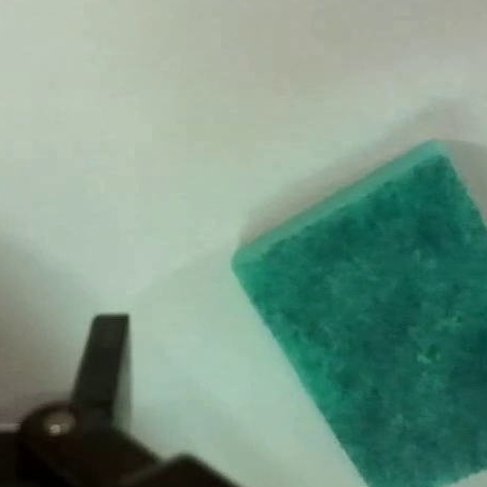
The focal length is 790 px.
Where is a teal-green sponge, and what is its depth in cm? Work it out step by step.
Position in the image: (380, 283)
Endpoints: (331, 196), (483, 469)
Span in pixels = sqrt((483 - 331)**2 + (469 - 196)**2) = 312 px
Physical span ~ 8.6 cm
Depth = focal length * physical span / span in pixels = 790 * 8.6 / 312 = 21.8 cm
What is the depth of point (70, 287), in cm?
23.0
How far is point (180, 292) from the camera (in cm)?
22.7
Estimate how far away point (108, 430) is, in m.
0.114
